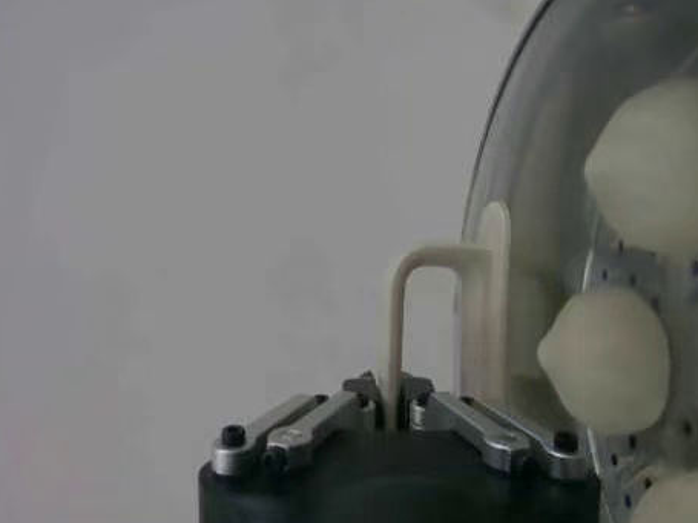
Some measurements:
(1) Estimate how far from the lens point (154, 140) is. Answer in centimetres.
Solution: ~50.1 centimeters
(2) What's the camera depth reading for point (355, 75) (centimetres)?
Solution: ~52.2 centimeters
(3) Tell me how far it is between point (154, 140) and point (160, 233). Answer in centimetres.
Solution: ~9.4 centimeters
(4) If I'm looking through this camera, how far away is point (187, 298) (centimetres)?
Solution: ~47.8 centimeters
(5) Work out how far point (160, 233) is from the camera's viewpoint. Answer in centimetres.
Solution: ~48.6 centimeters
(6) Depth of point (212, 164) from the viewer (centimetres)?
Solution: ~49.5 centimeters
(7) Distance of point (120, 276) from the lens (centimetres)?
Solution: ~48.0 centimeters
